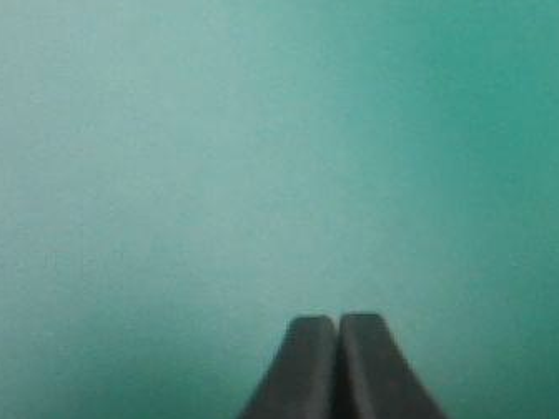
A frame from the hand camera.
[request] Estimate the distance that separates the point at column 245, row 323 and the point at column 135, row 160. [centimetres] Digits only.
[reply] 9.2
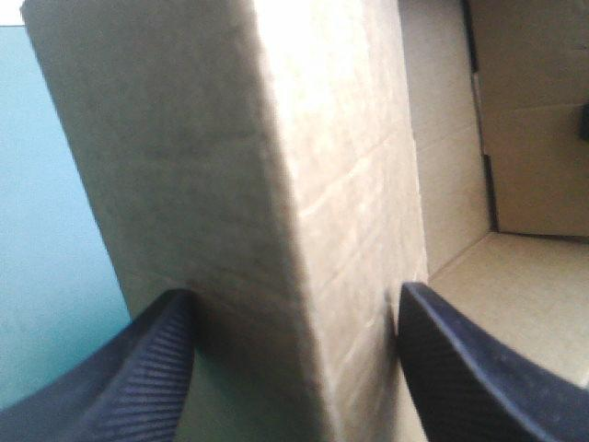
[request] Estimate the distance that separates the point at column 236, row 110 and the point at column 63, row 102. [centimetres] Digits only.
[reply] 8.5
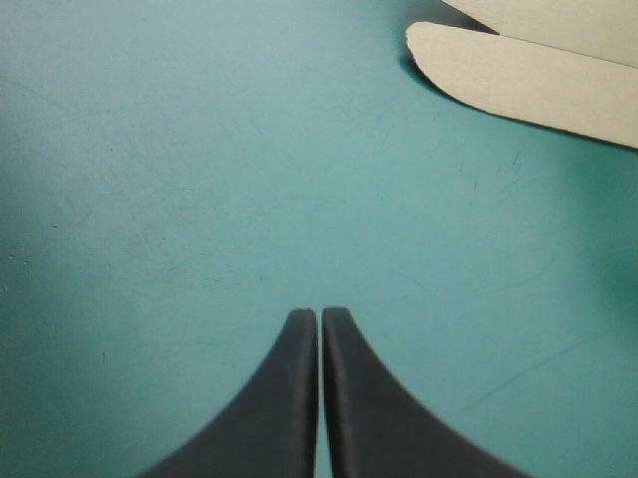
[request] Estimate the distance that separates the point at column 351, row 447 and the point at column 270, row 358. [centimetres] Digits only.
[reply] 3.0
